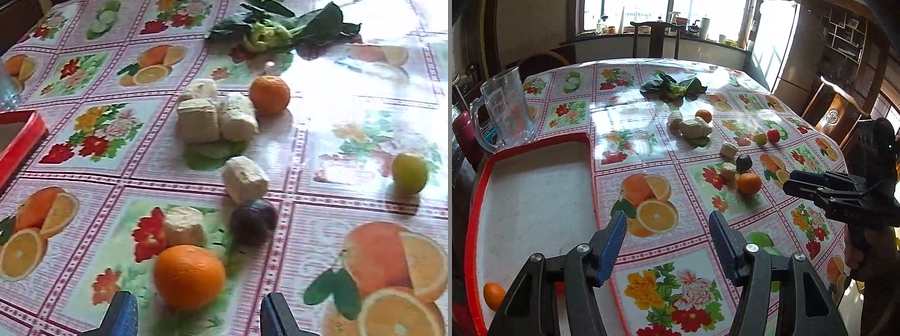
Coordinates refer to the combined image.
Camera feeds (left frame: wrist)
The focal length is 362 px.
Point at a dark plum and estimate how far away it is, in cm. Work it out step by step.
Location: (253, 220)
Edges: (228, 224), (276, 224)
Size in the image = 276 − 228 = 48 px
Actual size ≈ 2.7 cm
Distance = focal length × actual size ÷ size in the image = 362 × 2.7 ÷ 48 = 20.4 cm
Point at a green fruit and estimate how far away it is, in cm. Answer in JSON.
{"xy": [409, 172], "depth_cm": 19.5}
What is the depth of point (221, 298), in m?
0.187
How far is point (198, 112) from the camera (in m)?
0.261
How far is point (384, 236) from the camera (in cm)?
18.8
